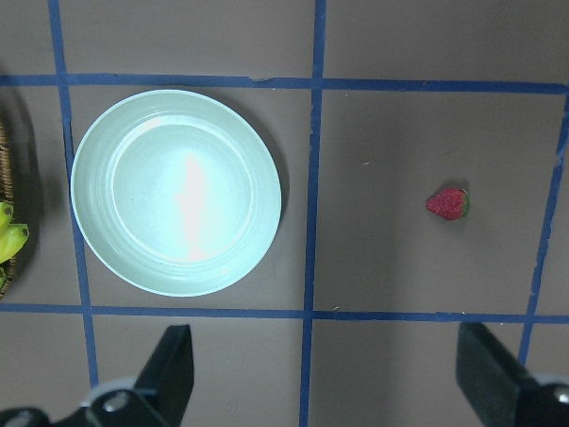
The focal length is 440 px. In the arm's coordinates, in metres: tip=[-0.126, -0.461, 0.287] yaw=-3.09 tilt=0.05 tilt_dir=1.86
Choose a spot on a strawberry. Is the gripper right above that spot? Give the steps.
Strawberry: pixel (449, 203)
Going straight down, the gripper lands at: (307, 192)
Offset right in the image ≈ 0.133 m
Offset up in the image ≈ -0.008 m
Image right, in the arm's axes = (cos(yaw), sin(yaw)) = (cos(-3.09), sin(-3.09)) = (-0.999, -0.052)
Image up, in the arm's axes = (-sin(yaw), cos(yaw)) = (0.052, -0.999)
Move = offset right × image right + offset up × image up = 0.133 × (-0.999, -0.052) + (-0.008) × (0.052, -0.999) = (-0.133, 0.001) m
Target = tip + move = (-0.126, -0.461) + (-0.133, 0.001) = (-0.259, -0.460) m
Length of the move = √((-0.133)² + 0.001²) = 0.133 m
Lined up (within 0.02 m)? 0.133 ≥ 0.02, so no
